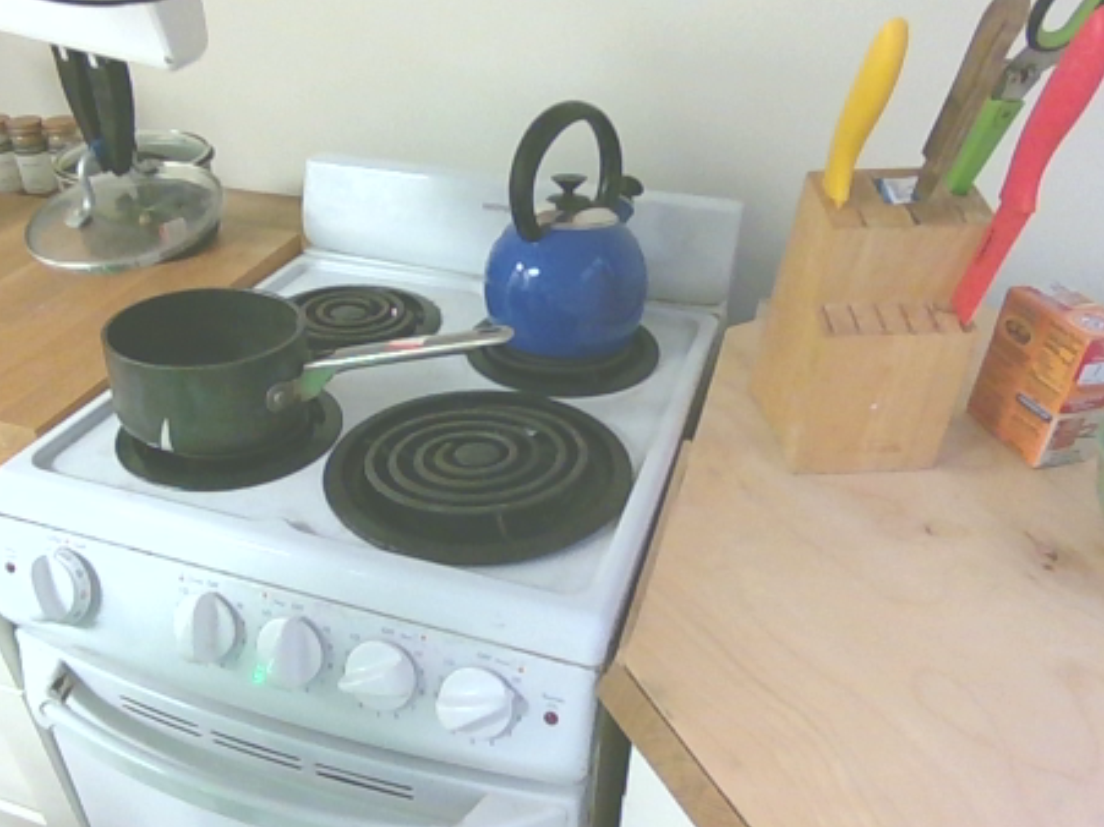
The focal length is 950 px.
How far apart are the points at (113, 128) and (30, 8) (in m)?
0.091
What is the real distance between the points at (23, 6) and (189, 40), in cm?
13.3
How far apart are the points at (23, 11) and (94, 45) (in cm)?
6.2
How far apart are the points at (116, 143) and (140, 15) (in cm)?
12.2
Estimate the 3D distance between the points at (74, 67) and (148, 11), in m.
0.108
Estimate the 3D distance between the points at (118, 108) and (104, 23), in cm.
7.5
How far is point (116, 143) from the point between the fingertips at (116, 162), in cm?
2.6
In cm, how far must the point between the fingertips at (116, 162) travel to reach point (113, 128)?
3.8
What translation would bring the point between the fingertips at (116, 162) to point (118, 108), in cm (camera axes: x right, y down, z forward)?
1.6, -2.8, -3.7
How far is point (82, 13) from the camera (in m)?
0.636
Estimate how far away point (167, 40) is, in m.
0.614
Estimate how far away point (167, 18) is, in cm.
60.7
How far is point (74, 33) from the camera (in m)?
0.649
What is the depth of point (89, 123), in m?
0.706
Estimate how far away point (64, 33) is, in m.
0.653
